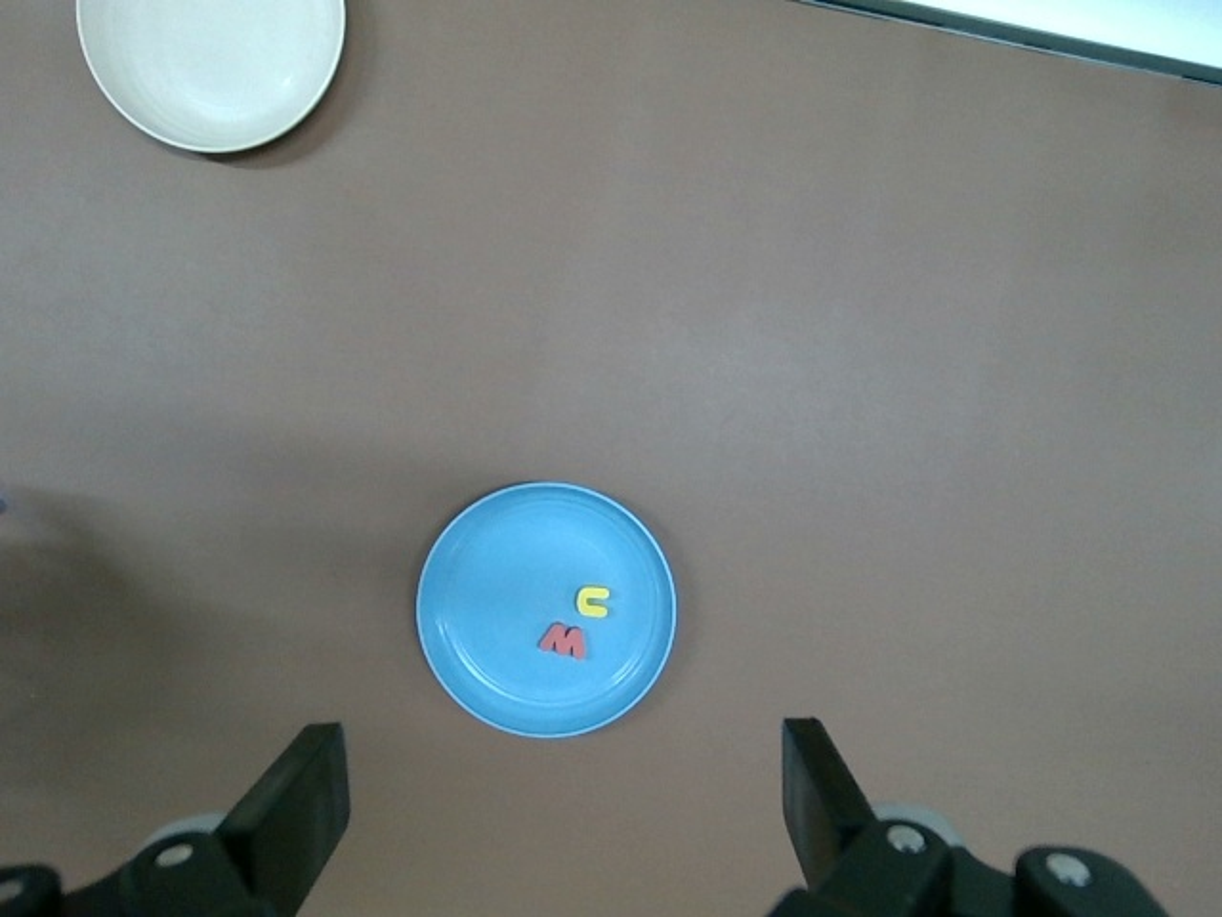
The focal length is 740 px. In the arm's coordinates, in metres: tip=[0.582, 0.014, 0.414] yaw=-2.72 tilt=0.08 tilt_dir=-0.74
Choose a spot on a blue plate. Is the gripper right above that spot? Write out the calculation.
Blue plate: pixel (545, 600)
Spot straight below the gripper: (613, 516)
Offset right in the picture: about -0.055 m
Offset up in the picture: about -0.066 m
Picture right, in the arm's axes = (cos(yaw), sin(yaw)) = (cos(-2.72), sin(-2.72)) = (-0.912, -0.409)
Picture up, in the arm's axes = (-sin(yaw), cos(yaw)) = (0.409, -0.912)
Move = offset right * picture right + offset up * picture up = -0.055 * (-0.912, -0.409) + (-0.066) * (0.409, -0.912) = (0.023, 0.083) m
New position = tip + move = (0.582, 0.014) + (0.023, 0.083) = (0.605, 0.097) m
Distance to move = sqrt(0.023^2 + 0.083^2) = 0.086 m
Lined up (within 0.02 m)? 0.086 >= 0.02, so no
